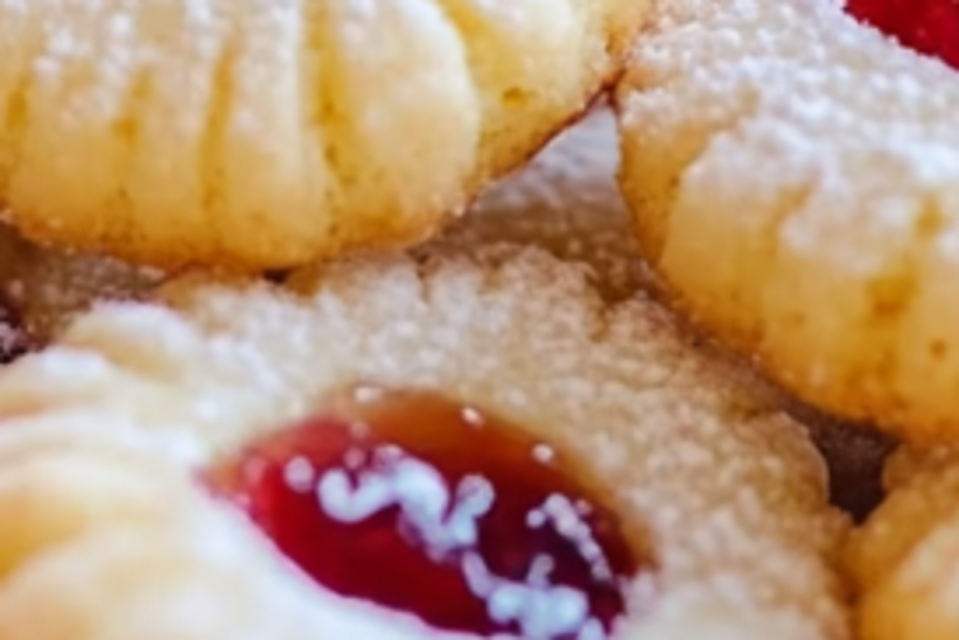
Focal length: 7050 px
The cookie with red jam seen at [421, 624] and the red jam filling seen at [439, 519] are 0.7 centimeters apart.
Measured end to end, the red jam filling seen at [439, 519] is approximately 2.4 centimeters.
